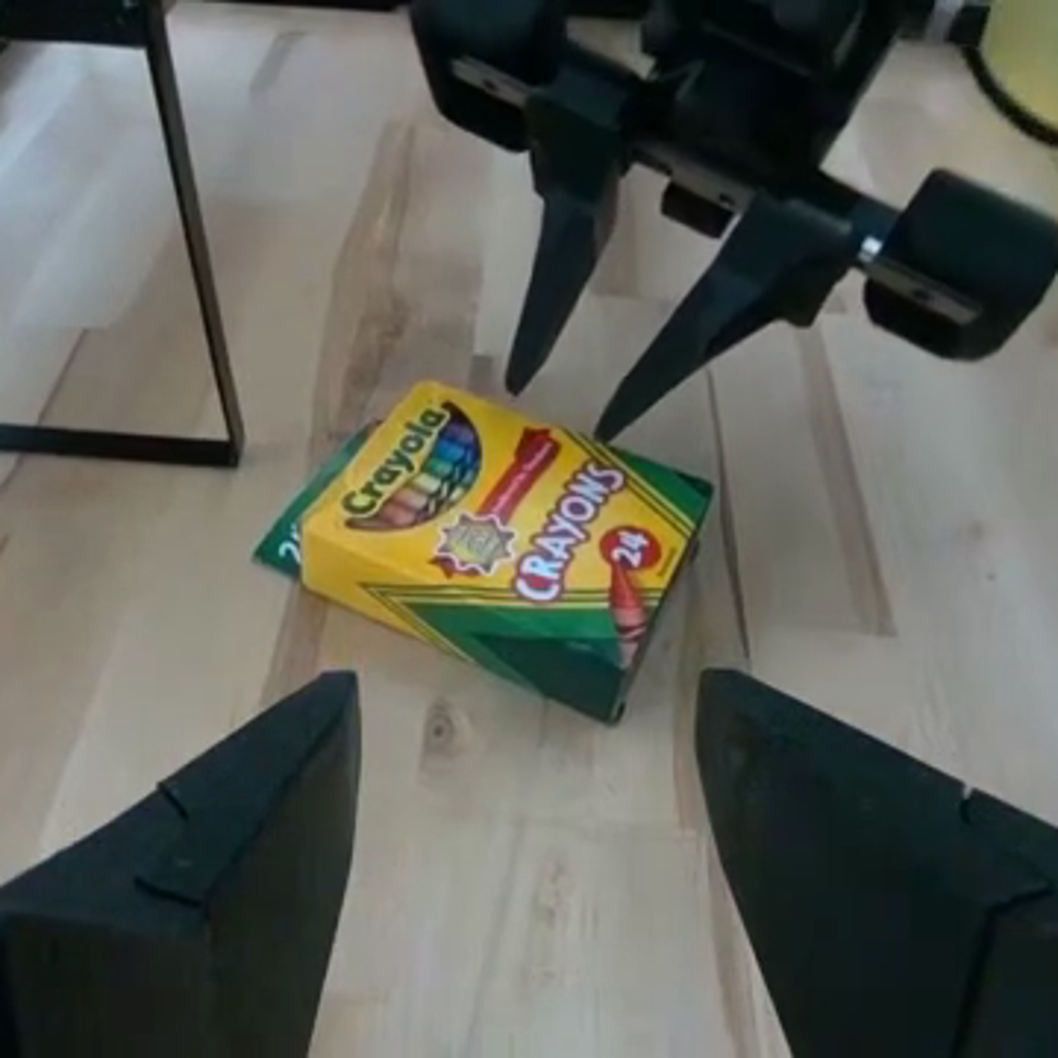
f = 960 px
Q1. Planning a pinch grasp on the narrow yellow crayon box: how wide is it? No need to be exact.
A1. 0.10 m

Q2. Depth reading at the narrow yellow crayon box? No need to be exact.
A2. 0.26 m

